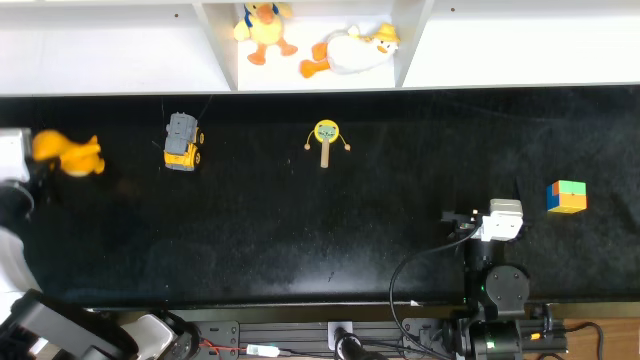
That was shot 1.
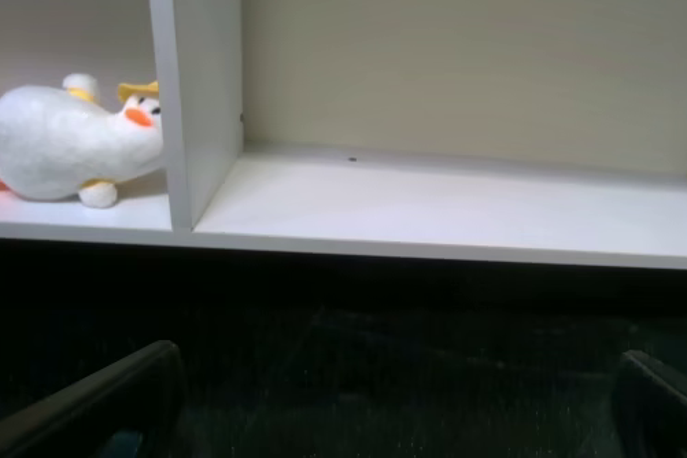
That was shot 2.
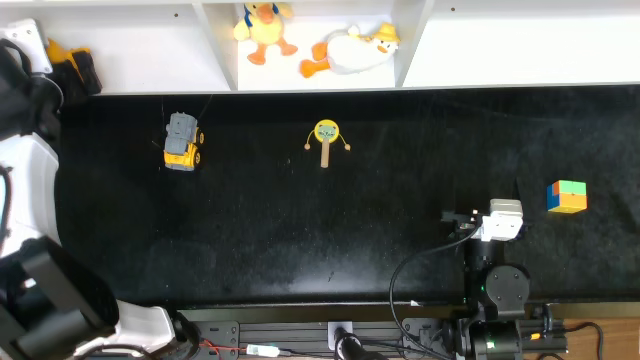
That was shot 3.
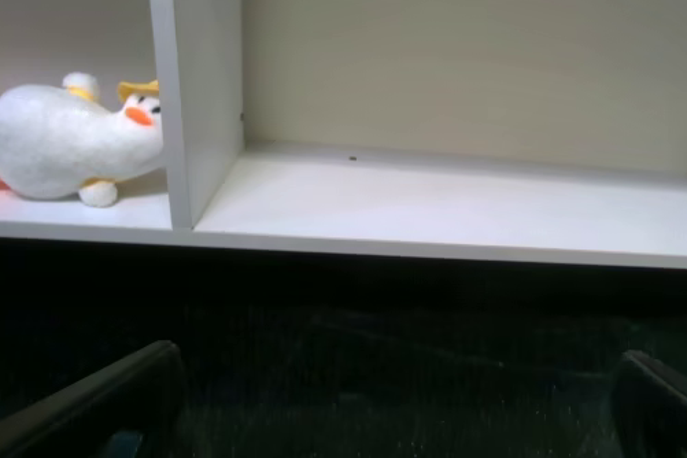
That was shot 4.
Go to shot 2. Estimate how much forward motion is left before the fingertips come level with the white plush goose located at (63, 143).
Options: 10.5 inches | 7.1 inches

7.1 inches

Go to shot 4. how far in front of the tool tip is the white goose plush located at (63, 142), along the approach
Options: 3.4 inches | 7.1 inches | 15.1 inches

7.1 inches

